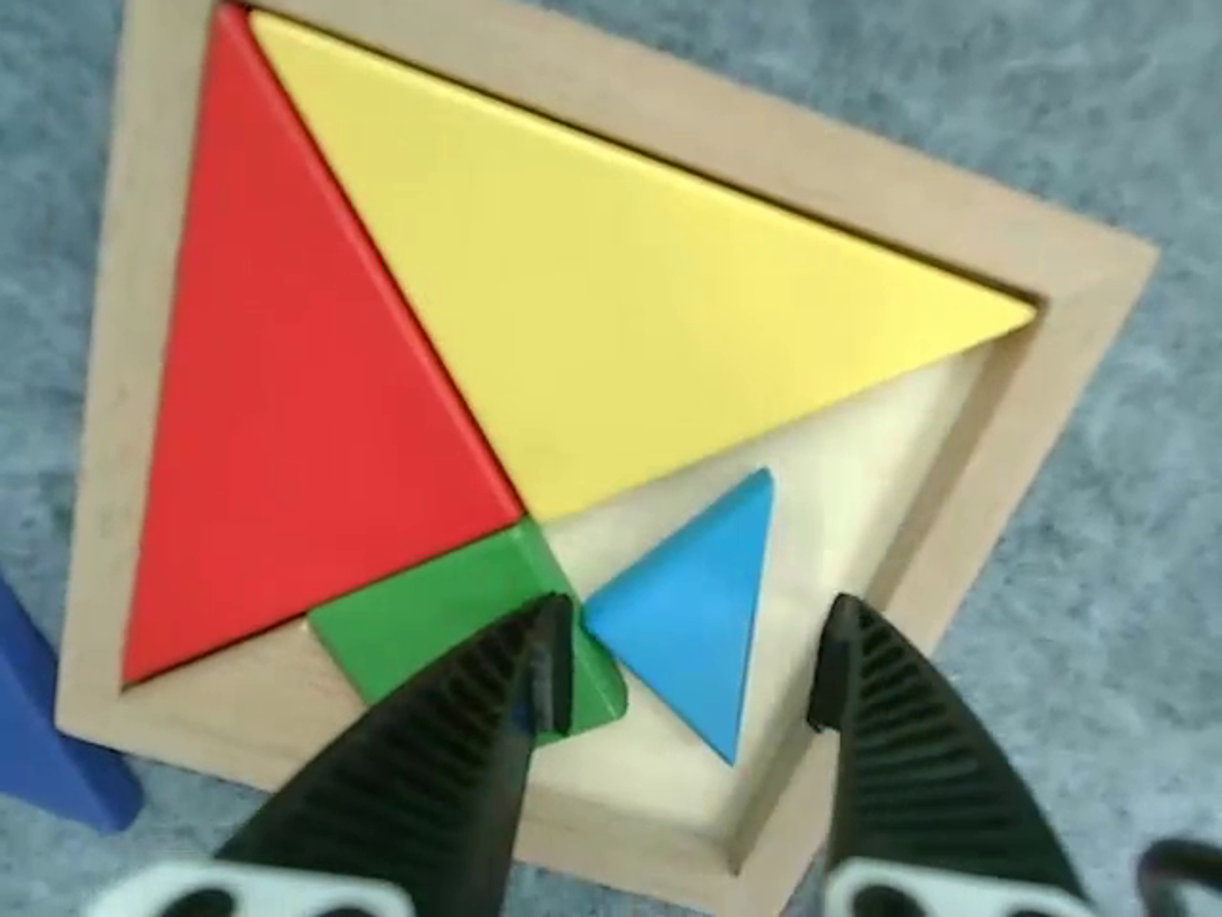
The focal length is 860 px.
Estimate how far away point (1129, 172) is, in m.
0.108
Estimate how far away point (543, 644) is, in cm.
10.9
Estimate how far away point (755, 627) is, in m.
0.133
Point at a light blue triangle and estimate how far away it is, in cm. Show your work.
Position in the image: (692, 574)
Opposite edges: (594, 593), (754, 618)
Apparent size = sqrt((754 - 594)**2 + (618 - 593)**2) = 162 px
Physical size ~ 2.3 cm
Distance = focal length * physical size / apparent size = 860 * 2.3 / 162 = 12.2 cm
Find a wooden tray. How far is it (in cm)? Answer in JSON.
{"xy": [1070, 327], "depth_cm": 10.8}
